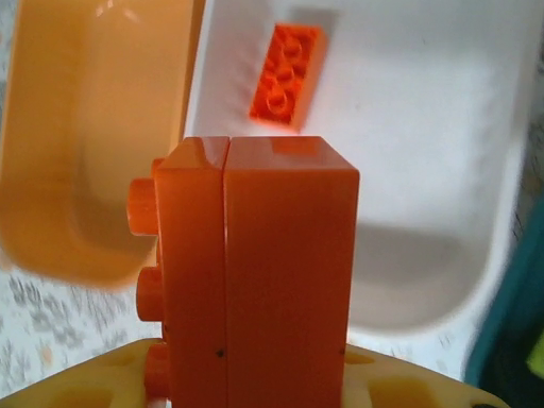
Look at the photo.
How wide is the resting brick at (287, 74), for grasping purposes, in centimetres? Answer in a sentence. The real-world width of the resting brick at (287, 74) is close to 3.6 centimetres.
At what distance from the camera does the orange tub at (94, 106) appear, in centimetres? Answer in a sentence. Looking through the camera, the orange tub at (94, 106) is about 35.9 centimetres away.
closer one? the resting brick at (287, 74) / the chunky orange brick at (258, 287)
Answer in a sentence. Looking at the resting brick at (287, 74) and the chunky orange brick at (258, 287), what sits nearer the lens is the chunky orange brick.
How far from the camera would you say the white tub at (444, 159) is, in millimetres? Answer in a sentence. Looking through the camera, the white tub at (444, 159) is about 235 millimetres away.
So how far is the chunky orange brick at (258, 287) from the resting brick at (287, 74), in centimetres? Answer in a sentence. As the crow flies, the chunky orange brick at (258, 287) to the resting brick at (287, 74) is 22.3 centimetres.
